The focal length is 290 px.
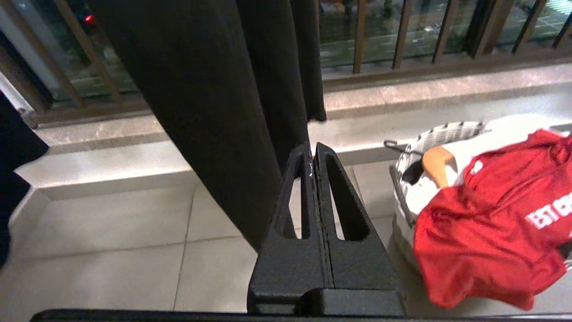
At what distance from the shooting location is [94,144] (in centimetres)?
89.2

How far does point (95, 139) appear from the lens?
88.2 cm

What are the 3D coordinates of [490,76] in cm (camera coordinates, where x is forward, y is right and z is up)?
(91.4, 66.1, 28.3)

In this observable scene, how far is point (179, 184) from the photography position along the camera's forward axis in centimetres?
106.6

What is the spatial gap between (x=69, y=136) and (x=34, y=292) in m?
0.471

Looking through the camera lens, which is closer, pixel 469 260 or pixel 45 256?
pixel 469 260

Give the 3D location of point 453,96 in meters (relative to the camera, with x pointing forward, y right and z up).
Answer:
(0.877, 0.517, 0.207)

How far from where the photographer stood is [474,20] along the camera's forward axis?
2.843 feet

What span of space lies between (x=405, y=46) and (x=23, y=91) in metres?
1.185

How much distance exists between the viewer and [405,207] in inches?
21.02

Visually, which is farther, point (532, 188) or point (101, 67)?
point (101, 67)

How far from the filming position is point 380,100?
0.894 m

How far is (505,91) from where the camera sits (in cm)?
87.2

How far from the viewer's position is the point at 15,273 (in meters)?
0.893

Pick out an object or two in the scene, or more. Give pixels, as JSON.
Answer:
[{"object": "hanging black garment", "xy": [209, 103]}]

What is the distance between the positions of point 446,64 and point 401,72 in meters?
0.148

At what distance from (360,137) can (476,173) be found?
47.1cm

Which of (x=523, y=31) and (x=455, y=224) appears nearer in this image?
(x=455, y=224)
